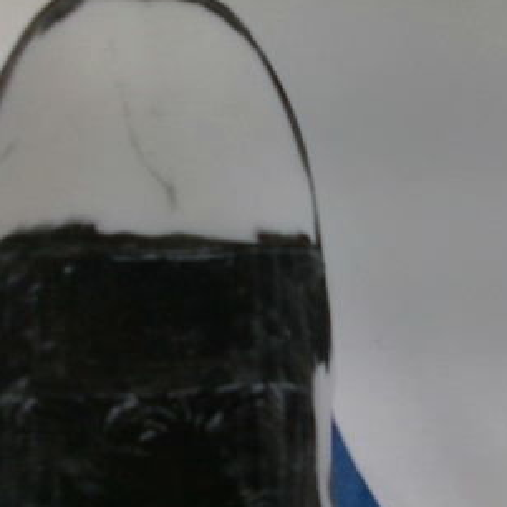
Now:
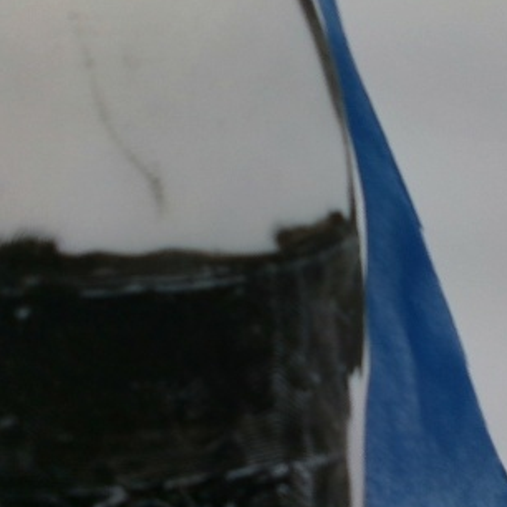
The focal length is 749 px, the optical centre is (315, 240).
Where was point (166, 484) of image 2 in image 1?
moved
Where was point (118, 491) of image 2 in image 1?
moved
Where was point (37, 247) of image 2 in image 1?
moved
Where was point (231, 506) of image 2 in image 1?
moved
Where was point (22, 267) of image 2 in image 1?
moved
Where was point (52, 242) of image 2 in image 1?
moved
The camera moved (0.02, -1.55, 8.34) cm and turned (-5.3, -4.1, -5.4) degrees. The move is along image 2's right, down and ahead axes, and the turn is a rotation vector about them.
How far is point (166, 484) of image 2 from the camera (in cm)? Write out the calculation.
In image 1: it moved, so can't triangulate
Depth by eye ≈ 7.7 cm
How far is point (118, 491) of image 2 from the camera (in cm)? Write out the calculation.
In image 1: it moved, so can't triangulate
Depth by eye ≈ 7.6 cm
